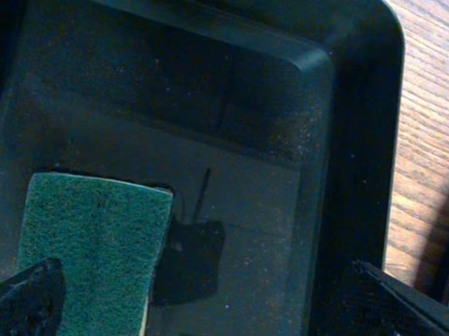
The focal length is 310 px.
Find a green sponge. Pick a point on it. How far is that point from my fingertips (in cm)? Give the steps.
Where the fingertips would meet: pixel (201, 276), depth ≈ 9.5 cm
Green sponge: pixel (96, 218), depth ≈ 12.1 cm
Forward = object depth - fingertip depth = 12.1 - 9.5 = 2.6 cm
Right of the fingertips ≈ -4.2 cm
Down from the fingertips ≈ -1.4 cm
Distance = sqrt(forward^2 + right^2 + down^2) = sqrt(2.6^2 + (-4.2)^2 + (-1.4)^2) = 5.1 cm
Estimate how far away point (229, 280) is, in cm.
15.8
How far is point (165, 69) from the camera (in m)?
0.160
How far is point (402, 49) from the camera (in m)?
0.147
